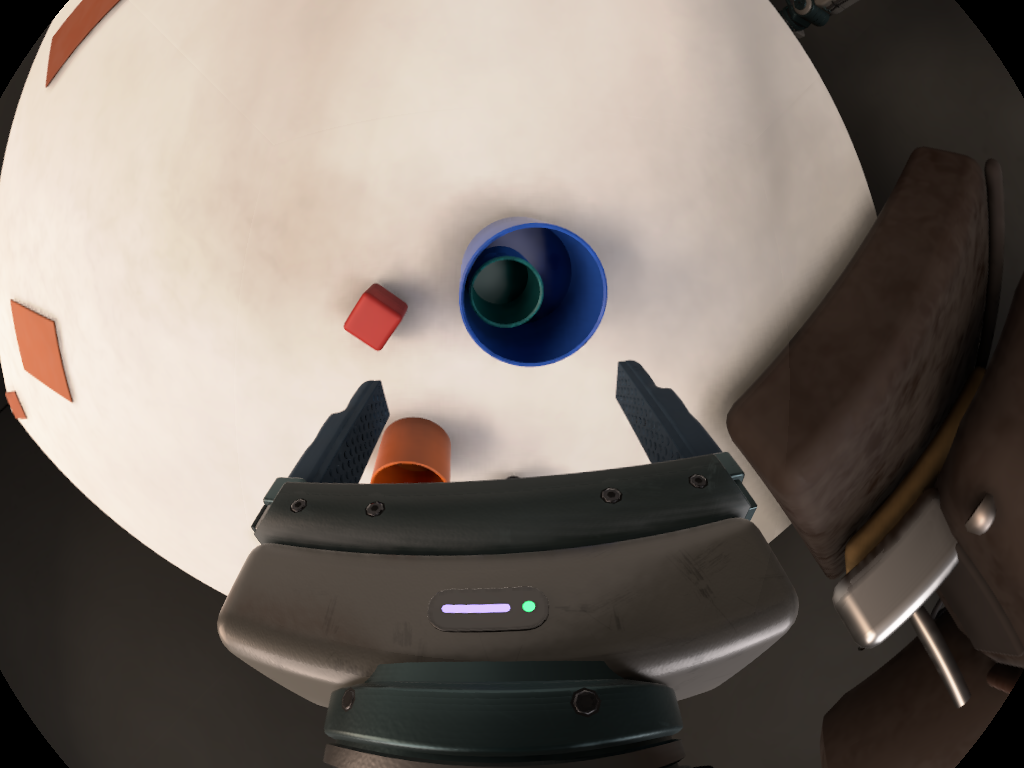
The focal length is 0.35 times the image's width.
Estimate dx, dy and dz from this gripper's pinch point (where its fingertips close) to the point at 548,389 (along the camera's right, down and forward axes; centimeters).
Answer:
(3.9, 0.3, 16.1)

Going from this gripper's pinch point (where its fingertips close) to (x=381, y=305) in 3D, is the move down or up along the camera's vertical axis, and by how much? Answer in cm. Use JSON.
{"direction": "up", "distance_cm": 5.8}

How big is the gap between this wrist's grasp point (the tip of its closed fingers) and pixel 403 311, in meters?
0.127

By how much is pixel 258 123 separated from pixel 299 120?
0.039 m

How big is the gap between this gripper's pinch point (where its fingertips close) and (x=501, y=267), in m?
0.131

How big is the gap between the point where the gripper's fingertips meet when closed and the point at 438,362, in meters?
0.147

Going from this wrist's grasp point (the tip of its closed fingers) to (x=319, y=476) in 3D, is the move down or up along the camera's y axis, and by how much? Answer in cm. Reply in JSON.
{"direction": "down", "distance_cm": 2.7}

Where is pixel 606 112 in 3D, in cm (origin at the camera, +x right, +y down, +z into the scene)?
(7.2, -20.8, 20.8)

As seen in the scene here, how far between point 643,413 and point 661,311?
0.207 metres

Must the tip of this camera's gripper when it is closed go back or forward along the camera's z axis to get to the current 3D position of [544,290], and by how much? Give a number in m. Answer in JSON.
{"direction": "forward", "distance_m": 0.111}

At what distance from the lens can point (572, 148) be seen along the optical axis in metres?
0.222

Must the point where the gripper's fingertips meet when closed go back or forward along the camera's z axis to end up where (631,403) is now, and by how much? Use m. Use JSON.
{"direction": "back", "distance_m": 0.021}

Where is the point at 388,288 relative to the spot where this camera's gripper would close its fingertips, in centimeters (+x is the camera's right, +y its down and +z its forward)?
(-9.2, -7.8, 9.7)

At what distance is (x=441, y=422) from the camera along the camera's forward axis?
1.078ft

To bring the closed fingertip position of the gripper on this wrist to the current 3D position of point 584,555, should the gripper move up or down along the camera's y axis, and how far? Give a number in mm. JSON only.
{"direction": "down", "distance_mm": 28}

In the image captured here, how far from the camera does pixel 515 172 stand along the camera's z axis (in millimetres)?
228

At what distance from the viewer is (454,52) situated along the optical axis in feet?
0.571

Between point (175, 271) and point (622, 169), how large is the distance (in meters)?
0.409

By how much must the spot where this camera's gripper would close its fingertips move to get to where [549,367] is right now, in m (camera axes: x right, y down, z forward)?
(0.039, -0.017, 0.150)

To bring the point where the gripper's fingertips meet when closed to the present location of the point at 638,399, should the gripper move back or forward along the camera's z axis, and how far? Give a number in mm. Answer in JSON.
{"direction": "back", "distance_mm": 31}
